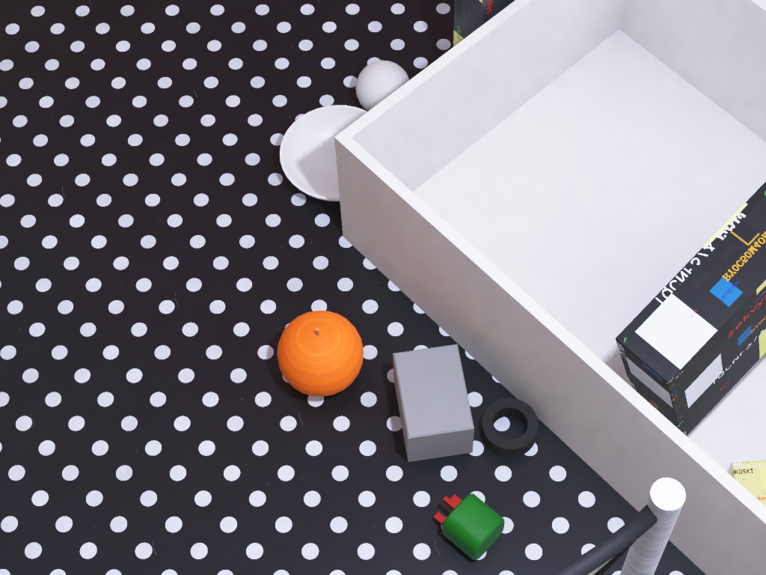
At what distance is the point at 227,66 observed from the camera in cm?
158.0

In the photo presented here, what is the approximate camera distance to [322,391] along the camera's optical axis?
134.6 cm

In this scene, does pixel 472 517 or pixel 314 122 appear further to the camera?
pixel 314 122

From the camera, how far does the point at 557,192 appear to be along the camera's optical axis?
1488 millimetres

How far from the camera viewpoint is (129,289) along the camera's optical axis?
4.746 ft

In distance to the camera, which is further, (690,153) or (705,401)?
(690,153)

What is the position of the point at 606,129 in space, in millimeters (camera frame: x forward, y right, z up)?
(1524, 230, 163)

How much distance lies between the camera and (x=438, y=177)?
4.921 ft

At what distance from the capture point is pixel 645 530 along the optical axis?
98.3 cm

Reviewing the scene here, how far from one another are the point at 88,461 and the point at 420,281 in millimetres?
349

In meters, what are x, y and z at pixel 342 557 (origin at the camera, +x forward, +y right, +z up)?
(1.307, -0.036, -0.239)

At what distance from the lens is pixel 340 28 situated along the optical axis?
1.60 m

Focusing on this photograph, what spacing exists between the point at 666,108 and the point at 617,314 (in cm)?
25.1

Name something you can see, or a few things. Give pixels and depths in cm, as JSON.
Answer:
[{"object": "charger", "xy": [470, 525], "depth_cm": 127.8}]

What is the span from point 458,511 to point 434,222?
9.91 inches

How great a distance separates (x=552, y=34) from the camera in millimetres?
1478

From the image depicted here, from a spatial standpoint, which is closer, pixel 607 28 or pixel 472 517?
pixel 472 517

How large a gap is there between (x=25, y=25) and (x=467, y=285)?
0.63 metres
